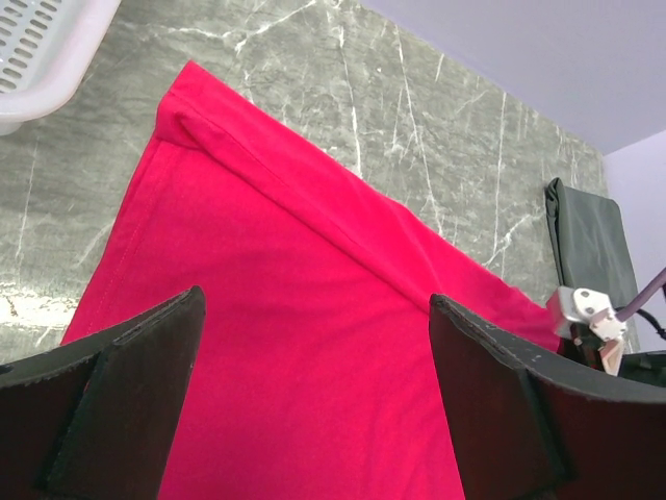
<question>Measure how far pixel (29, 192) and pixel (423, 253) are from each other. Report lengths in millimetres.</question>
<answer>363</answer>
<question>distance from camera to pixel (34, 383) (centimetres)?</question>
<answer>6.6</answer>
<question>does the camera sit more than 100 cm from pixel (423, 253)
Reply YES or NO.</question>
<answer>NO.</answer>
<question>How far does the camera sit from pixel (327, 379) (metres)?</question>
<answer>0.363</answer>
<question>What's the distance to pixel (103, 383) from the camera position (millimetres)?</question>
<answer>85</answer>
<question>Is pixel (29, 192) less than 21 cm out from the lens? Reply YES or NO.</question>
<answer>NO.</answer>
